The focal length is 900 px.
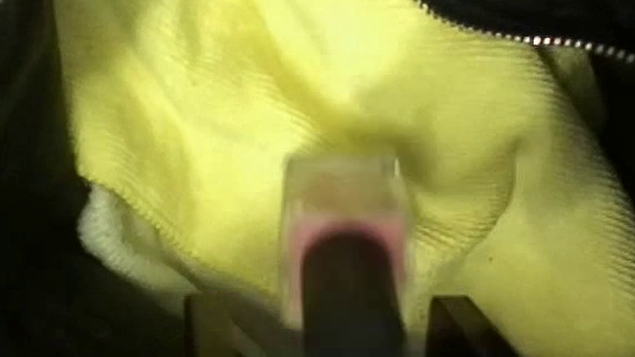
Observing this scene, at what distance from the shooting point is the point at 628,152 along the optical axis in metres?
0.238

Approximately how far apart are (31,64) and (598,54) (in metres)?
0.133

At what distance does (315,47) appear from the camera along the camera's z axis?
238mm

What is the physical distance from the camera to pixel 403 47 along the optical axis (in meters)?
0.233

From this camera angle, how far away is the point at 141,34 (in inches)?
9.40

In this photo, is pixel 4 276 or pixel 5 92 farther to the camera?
pixel 4 276

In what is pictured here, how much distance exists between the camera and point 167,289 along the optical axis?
0.265 m

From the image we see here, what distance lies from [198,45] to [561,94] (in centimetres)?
9.3

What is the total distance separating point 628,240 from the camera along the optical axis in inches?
9.68

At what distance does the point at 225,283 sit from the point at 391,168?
6.7 centimetres

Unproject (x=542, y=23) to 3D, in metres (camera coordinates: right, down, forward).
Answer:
(0.050, -0.035, 0.219)

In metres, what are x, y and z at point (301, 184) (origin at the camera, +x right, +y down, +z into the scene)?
(-0.005, 0.001, 0.224)

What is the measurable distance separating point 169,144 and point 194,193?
0.055 feet

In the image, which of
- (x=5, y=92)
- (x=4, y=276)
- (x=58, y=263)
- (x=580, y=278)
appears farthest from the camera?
(x=580, y=278)

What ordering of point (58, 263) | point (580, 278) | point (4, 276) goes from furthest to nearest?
point (580, 278) > point (58, 263) > point (4, 276)

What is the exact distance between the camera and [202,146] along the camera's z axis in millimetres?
250

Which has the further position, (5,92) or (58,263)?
(58,263)

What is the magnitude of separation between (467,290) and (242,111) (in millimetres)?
87

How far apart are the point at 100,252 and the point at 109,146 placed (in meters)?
0.034

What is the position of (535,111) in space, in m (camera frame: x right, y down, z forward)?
(0.053, -0.016, 0.237)

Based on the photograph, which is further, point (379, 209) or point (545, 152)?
point (545, 152)

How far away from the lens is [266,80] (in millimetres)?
240

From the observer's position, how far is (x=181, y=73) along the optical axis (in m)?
0.244
